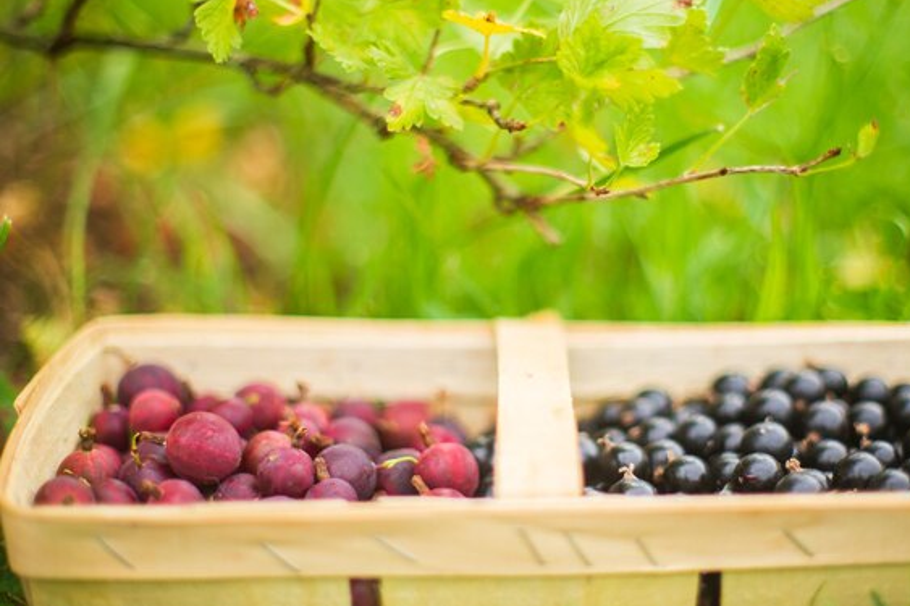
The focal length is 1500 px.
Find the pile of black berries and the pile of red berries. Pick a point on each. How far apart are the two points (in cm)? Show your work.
Pile of black berries: pixel (783, 438), depth: about 50.0 cm
Pile of red berries: pixel (262, 450), depth: about 48.2 cm
Gap in the image plane: about 17.0 cm
Depth gap = 50.0 - 48.2 = 1.8 cm
Straight-line distance = sqrt(gap in the image plane^2 + depth gap^2) = sqrt(17.0^2 + 1.8^2) = 17.1 cm
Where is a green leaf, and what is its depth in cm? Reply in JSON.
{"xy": [611, 67], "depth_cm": 46.6}
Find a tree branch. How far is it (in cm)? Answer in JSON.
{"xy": [684, 180], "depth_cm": 49.2}
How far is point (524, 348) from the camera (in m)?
0.528
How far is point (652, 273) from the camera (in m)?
0.679
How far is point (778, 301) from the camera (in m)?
0.632
